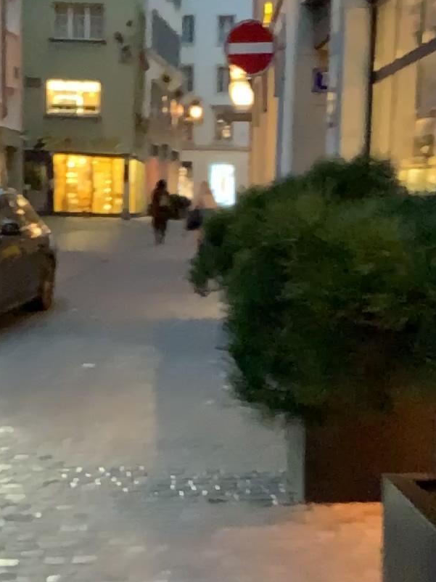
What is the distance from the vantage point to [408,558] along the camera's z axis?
104 inches

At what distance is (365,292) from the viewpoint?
7.52ft

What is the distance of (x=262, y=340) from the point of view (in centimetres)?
266

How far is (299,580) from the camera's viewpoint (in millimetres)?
3882

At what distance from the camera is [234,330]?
275 centimetres

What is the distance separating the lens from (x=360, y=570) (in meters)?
4.01
